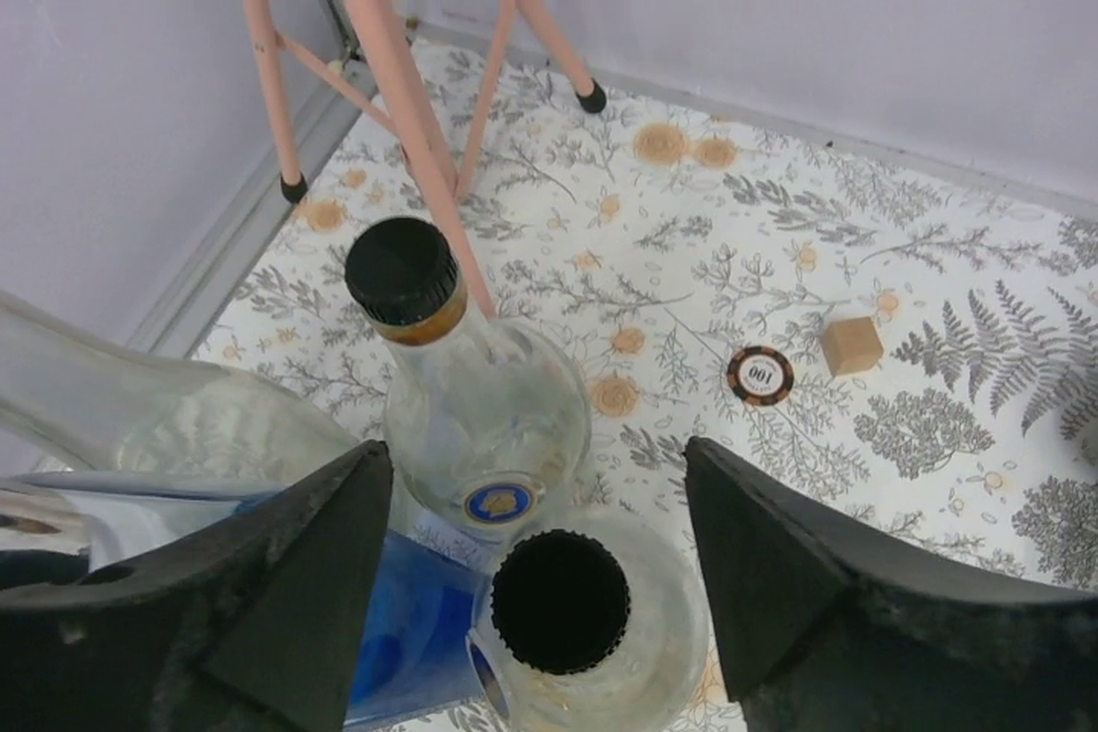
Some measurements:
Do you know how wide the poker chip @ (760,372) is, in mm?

It measures about 40 mm.

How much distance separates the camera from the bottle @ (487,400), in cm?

The camera is 22.9 cm from the bottle @ (487,400).

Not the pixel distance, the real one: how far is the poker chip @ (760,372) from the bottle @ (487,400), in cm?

Around 23.6 cm.

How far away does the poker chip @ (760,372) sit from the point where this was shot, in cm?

Roughly 40.8 cm.

